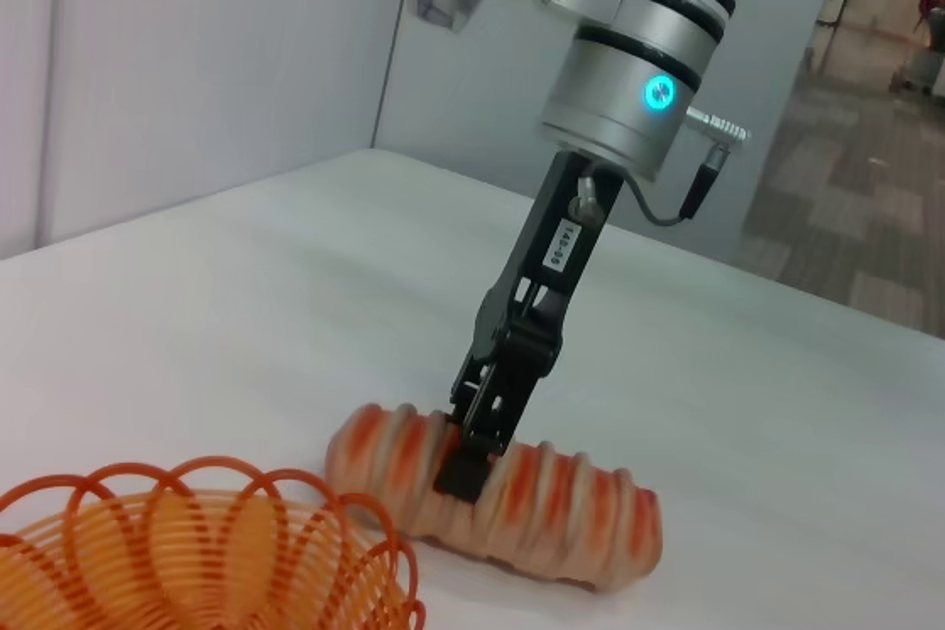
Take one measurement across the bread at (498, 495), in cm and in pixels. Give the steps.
True span ≈ 13.8 cm
Edge pixels: (330, 442), (660, 547)
Span in the image = sqrt((660 - 330)^2 + (547 - 442)^2) = 346 px
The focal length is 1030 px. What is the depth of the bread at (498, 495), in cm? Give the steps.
Distance from the camera = focal length * true span / span in the image = 1030 * 13.8 / 346 = 41.1 cm
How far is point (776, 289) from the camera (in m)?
0.83
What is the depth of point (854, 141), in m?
4.99
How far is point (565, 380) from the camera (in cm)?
58.9
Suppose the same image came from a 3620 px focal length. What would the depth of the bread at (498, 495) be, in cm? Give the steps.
Distance from the camera = focal length * true span / span in the image = 3620 * 13.8 / 346 = 144.4 cm
